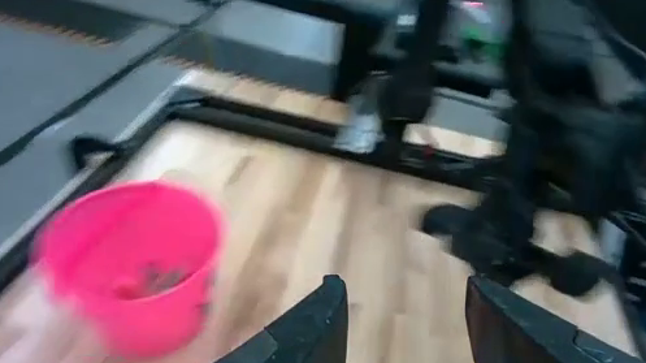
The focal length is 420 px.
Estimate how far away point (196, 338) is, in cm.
43.1
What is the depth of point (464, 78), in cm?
93.5
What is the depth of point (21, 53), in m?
2.281
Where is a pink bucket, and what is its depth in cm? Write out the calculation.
Position in the image: (128, 243)
Opposite edges: (110, 349), (138, 182)
Size in the image = sqrt((138 - 110)^2 + (349 - 182)^2) = 169 px
Physical size: about 16.1 cm
Distance = focal length * physical size / size in the image = 420 * 16.1 / 169 = 40.0 cm
